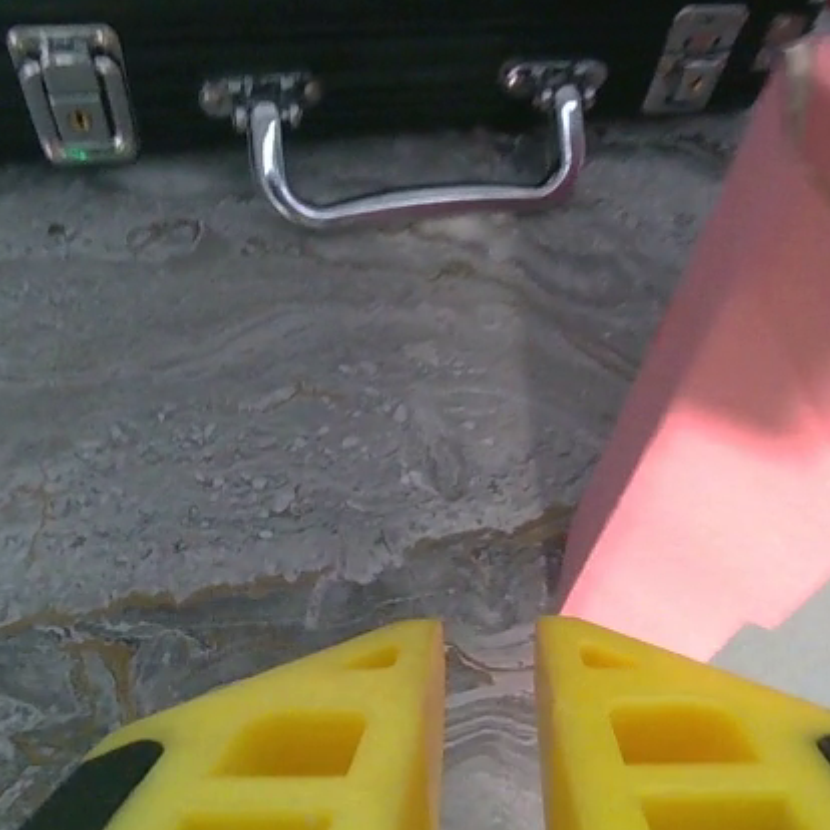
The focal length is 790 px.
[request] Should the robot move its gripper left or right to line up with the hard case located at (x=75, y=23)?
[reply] left
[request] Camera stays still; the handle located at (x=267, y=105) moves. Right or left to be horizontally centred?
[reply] right
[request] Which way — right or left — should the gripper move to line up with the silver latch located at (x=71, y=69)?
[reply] left
